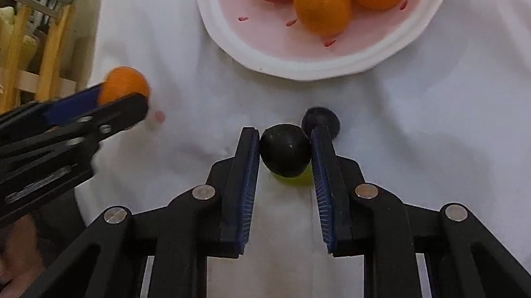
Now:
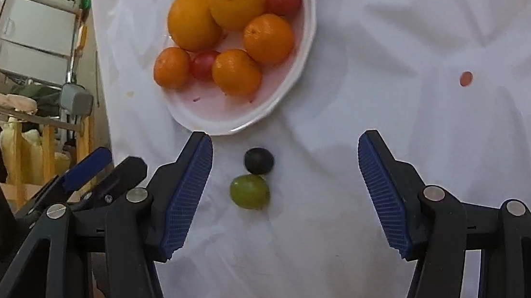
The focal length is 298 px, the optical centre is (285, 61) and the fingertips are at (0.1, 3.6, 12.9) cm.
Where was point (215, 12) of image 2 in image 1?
out of view
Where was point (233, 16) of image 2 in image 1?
out of view
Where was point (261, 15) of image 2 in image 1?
out of view
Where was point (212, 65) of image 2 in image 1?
out of view
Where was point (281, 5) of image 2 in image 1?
out of view
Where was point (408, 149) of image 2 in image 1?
[521, 163]
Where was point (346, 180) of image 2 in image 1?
[441, 180]
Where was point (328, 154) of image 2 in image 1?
[426, 143]
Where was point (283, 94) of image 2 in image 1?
[390, 53]
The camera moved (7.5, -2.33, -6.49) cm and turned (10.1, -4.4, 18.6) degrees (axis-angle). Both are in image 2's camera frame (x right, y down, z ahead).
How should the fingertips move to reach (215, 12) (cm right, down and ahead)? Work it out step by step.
Same point in image 1: out of view, so can't triangulate
Estimated depth ≈ 26.9 cm
Right of the camera ≈ -6.5 cm
Down from the camera ≈ -4.6 cm
From the fingertips = (right, down, depth) − fingertips = (-6.5, -4.6, 26.9) − (0.1, 3.6, 12.9) = (-6.6, -8.2, 14.0) cm
Is that point where the fingertips would close? no
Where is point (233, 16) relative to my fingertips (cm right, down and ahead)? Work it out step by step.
Same point in image 1: out of view, so can't triangulate
Estimated depth ≈ 26.1 cm
Right of the camera ≈ -4.6 cm
Down from the camera ≈ -4.1 cm
From the fingertips = (right, down, depth) − fingertips = (-4.6, -4.1, 26.1) − (0.1, 3.6, 12.9) = (-4.7, -7.7, 13.2) cm
Is that point where the fingertips would close? no
